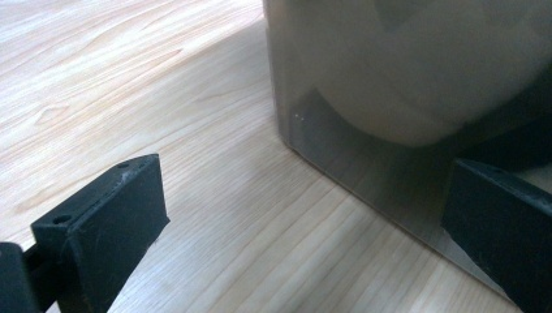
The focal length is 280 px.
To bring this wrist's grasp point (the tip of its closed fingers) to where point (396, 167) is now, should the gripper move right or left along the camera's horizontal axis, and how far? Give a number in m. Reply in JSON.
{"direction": "right", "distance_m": 0.037}

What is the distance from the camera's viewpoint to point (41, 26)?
0.243 m

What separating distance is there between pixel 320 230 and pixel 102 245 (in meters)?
0.108

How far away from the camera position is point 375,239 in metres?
0.145

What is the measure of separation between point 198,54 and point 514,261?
226mm

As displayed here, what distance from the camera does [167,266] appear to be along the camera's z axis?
13.5 cm

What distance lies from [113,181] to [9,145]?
0.532ft

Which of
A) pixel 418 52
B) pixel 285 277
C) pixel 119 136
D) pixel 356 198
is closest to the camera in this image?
pixel 418 52

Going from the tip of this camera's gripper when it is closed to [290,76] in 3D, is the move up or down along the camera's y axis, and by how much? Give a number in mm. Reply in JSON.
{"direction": "up", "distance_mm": 42}

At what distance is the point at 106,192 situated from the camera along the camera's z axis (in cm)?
6.5

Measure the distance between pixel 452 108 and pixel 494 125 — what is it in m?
0.011

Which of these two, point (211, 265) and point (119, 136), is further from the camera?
point (119, 136)

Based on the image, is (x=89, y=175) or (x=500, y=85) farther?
(x=89, y=175)

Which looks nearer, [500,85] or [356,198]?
[500,85]

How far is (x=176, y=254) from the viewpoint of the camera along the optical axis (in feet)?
0.455

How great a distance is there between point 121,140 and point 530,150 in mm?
194

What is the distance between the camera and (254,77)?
0.212 m

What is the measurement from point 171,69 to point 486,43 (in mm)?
199

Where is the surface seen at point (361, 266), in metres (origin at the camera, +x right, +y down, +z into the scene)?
(0.042, 0.054, 0.137)

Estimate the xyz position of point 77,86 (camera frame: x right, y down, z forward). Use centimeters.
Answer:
(-14.4, -5.1, 20.3)

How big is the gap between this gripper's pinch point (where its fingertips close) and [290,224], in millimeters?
45

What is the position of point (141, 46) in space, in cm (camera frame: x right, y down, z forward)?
(-11.1, -9.1, 23.1)

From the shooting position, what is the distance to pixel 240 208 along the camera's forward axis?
0.153m

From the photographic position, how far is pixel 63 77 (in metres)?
0.208

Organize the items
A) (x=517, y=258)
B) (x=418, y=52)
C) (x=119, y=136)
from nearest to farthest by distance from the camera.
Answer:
(x=517, y=258)
(x=418, y=52)
(x=119, y=136)

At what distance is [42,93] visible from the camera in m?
0.198

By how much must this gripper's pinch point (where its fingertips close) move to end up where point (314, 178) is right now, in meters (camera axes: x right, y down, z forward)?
(0.013, 0.005, 0.051)
